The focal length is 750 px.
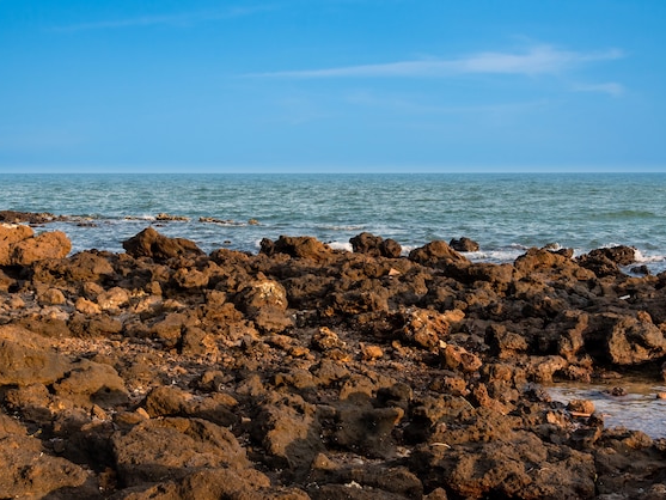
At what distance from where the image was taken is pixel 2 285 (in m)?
14.8

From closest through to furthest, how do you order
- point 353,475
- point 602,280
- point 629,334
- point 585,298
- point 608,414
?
1. point 353,475
2. point 608,414
3. point 629,334
4. point 585,298
5. point 602,280

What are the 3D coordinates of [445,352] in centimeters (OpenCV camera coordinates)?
(144, 131, 964)

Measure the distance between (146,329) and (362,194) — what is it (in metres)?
64.2

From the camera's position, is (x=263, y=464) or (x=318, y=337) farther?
(x=318, y=337)

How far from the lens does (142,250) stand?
68.3 feet

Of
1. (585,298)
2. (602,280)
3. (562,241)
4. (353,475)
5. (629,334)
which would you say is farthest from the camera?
(562,241)

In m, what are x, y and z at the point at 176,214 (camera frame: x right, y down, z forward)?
(-10.05, -2.26, 47.93)

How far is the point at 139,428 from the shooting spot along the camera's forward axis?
559 cm

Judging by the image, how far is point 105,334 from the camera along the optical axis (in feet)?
35.3

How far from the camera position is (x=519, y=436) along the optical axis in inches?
258

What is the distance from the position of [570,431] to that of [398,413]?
1695mm

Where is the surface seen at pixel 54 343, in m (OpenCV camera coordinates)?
(-3.76, 1.27, 10.06)

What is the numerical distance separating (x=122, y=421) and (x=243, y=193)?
243ft

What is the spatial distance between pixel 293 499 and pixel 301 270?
11.8 m

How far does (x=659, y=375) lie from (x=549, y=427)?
11.0 ft

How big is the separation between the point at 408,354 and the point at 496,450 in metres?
4.38

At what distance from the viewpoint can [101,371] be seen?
302 inches

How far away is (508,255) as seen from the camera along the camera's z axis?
24208 mm

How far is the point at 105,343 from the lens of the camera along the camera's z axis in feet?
33.6

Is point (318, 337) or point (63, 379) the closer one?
point (63, 379)

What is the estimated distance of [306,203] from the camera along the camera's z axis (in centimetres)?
5763

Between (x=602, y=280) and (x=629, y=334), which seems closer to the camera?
(x=629, y=334)
